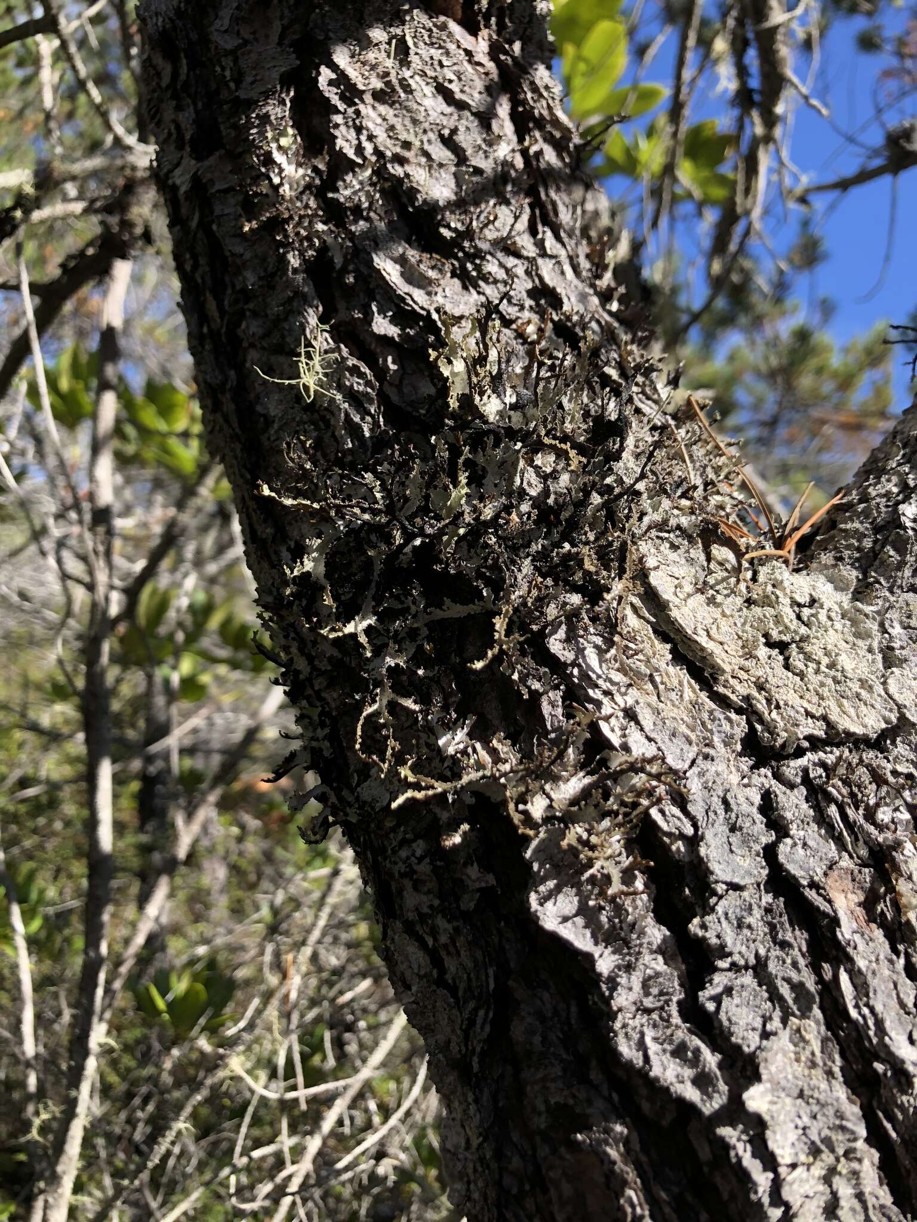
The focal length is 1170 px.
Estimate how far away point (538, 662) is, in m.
0.286
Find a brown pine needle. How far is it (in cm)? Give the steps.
Pixel: (737, 467)
Endpoints: (689, 395), (777, 542)
Span in pixels = sqrt((777 - 689)^2 + (542 - 395)^2) = 171 px
Physical span ≈ 4.7 cm
Distance from the camera = focal length * physical span / span in pixels = 1170 * 4.7 / 171 = 32.2 cm
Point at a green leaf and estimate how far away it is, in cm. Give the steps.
Pixel: (597, 68)
Endpoints: (578, 117), (614, 21)
Span in pixels = sqrt((614 - 578)^2 + (117 - 21)^2) = 103 px
Physical span ≈ 4.6 cm
Distance from the camera = focal length * physical span / span in pixels = 1170 * 4.6 / 103 = 52.3 cm
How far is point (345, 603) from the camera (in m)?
0.297
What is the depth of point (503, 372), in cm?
30.1
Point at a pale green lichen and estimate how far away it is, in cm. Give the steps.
Pixel: (310, 369)
Endpoints: (302, 396), (324, 326)
Span in pixels = sqrt((324 - 302)^2 + (396 - 326)^2) = 73 px
Physical span ≈ 1.9 cm
Distance from the camera = focal length * physical span / span in pixels = 1170 * 1.9 / 73 = 30.5 cm
